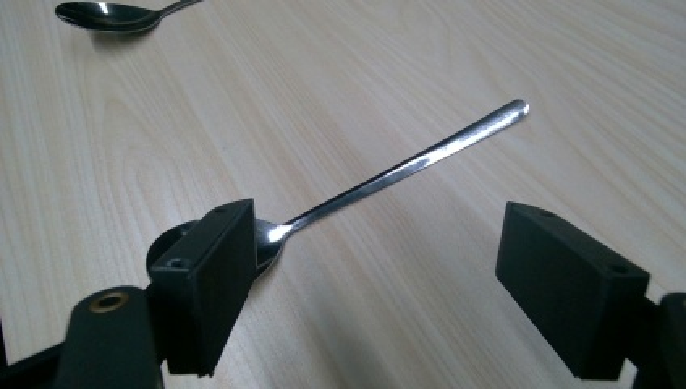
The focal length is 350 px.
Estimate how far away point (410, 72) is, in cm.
19.2
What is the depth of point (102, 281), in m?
0.148
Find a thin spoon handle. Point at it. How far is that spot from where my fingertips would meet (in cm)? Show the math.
Where the fingertips would meet: at (370, 214), depth ≈ 11.2 cm
Thin spoon handle: at (510, 114), depth ≈ 17.6 cm
Ahead = object depth - fingertip depth = 17.6 - 11.2 = 6.4 cm
Right of the fingertips ≈ 7.6 cm
Down from the fingertips ≈ -4.7 cm
Total distance = √(ahead² + right² + down²) = √(6.4² + 7.6² + (-4.7)²) = 11.0 cm
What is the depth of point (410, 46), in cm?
20.1
